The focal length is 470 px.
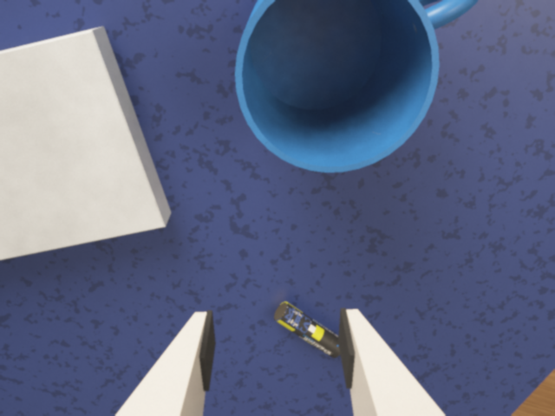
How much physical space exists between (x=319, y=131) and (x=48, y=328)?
29.7 centimetres

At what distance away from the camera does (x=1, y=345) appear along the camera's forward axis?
41.2 cm

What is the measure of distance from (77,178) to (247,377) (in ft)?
0.78

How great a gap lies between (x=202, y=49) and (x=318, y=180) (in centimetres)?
12.2

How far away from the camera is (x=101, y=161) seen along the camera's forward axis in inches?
12.27

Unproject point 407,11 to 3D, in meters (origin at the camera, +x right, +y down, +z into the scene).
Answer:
(0.059, -0.089, 0.213)

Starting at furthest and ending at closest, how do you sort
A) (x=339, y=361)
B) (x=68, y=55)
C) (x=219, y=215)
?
1. (x=339, y=361)
2. (x=219, y=215)
3. (x=68, y=55)

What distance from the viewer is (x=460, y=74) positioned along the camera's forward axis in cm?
31.3

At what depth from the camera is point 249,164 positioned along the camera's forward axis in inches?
13.36

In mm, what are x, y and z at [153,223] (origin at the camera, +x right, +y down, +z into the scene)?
(-88, 11, 333)

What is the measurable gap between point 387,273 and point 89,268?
0.24m

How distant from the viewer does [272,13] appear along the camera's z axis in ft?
0.95

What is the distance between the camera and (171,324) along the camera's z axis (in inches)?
15.94

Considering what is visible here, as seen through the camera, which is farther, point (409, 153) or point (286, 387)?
point (286, 387)

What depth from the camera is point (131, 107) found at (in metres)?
0.32

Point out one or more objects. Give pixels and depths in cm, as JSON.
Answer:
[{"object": "mug", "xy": [339, 76], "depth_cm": 30.8}, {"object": "battery", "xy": [307, 328], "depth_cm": 38.8}]

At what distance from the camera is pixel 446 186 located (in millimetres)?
350

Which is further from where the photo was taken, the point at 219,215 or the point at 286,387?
the point at 286,387
